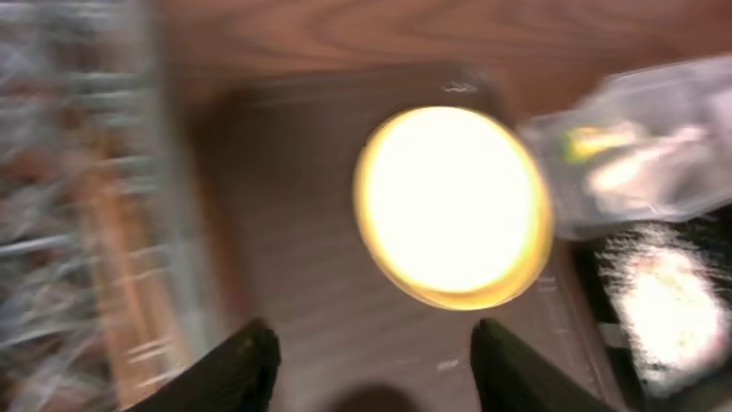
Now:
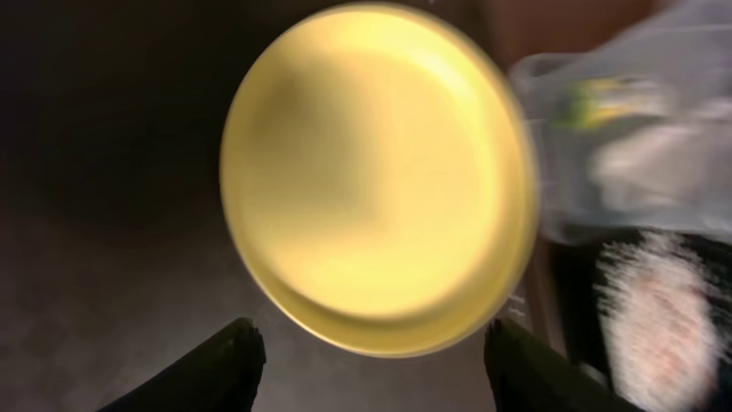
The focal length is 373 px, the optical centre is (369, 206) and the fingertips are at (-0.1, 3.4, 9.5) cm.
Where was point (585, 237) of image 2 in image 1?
[590, 234]
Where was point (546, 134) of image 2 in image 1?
[550, 167]
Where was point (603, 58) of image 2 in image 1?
[581, 113]
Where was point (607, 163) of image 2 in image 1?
[597, 181]
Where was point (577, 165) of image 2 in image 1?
[576, 186]
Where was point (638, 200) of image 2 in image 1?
[627, 205]
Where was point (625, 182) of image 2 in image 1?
[613, 193]
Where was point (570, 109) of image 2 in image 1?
[563, 149]
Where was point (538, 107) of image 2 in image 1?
[542, 149]
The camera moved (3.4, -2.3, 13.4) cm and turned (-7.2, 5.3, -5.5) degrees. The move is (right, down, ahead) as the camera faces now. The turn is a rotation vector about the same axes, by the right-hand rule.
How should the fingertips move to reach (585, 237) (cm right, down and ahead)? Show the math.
Same point in image 1: (590, 234)
Lens distortion: small
Without the rotation = (590, 234) rotated by (7.2, -5.3, 5.5) degrees = (544, 205)
Shift in x = 544 - 585 = -41 px
Pixels from centre = 544 - 369 = 175 px
Depth = (focal length * move right - pixels from centre * move ahead) / shift = (373 * 3.4 - 175 * 13.4) / (-41) = (1268.2 - 2345) / (-41) = -1076.8 / (-41) = 26.3 cm
Right of the camera: about 15.4 cm
Down from the camera: about 2.2 cm
From the fingertips = (right, down, depth) - fingertips = (15.4, 2.2, 26.3) - (-0.1, 3.4, 9.5) = (15.5, -1.2, 16.8) cm
Is that point where the fingertips would close? no
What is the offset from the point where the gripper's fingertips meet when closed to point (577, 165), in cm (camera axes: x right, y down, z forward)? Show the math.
Same point in image 1: (576, 186)
Lens distortion: small, but the parallax is too slight for a reliable depth
Depth: about 26.6 cm
Right of the camera: about 15.0 cm
Down from the camera: about -3.0 cm
From the fingertips = (right, down, depth) - fingertips = (15.0, -3.0, 26.6) - (-0.1, 3.4, 9.5) = (15.1, -6.4, 17.1) cm
Is that point where the fingertips would close? no
